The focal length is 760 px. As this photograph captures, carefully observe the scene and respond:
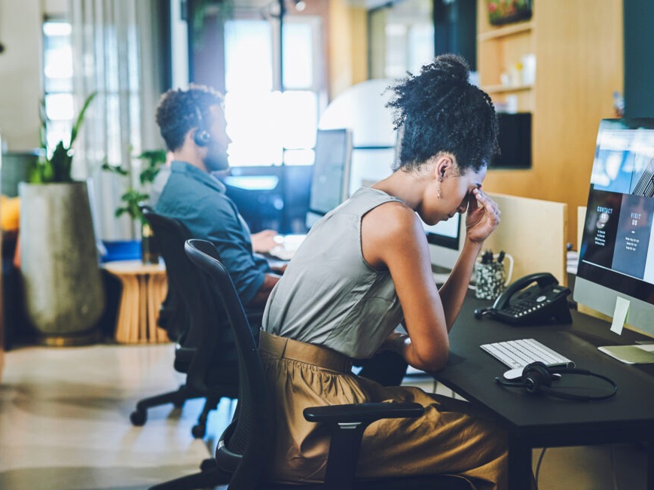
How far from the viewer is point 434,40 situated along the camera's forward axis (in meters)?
7.08

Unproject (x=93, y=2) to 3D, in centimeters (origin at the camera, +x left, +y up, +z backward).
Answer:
(208, 216, -685)

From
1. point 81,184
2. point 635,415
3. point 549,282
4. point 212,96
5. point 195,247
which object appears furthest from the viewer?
point 81,184

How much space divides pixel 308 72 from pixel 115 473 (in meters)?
4.85

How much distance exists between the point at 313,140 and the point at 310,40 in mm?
1005

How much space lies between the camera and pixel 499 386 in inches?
56.2

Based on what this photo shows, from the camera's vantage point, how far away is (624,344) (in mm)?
1712

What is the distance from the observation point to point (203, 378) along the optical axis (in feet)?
7.68

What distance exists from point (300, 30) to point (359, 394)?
19.5 feet

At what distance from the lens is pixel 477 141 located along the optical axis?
1546 millimetres

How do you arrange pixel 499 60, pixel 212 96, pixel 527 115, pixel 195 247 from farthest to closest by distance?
pixel 499 60 > pixel 527 115 > pixel 212 96 > pixel 195 247

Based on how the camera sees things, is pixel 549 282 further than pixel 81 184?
No

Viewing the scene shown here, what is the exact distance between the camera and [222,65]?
6.94 meters

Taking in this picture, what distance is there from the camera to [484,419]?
1.45 m

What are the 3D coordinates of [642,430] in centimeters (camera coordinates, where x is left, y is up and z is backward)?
(-52, -30, -124)

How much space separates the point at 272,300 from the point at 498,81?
557cm

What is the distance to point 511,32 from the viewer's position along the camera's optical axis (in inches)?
246

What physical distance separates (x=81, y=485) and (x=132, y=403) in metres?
0.93

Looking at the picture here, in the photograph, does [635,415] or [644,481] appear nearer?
[635,415]

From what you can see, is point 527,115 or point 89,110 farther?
point 89,110

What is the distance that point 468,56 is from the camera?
7.00 m

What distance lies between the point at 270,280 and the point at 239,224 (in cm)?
22

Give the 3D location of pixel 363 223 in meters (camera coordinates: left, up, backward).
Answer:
(-0.07, 0.04, -1.46)
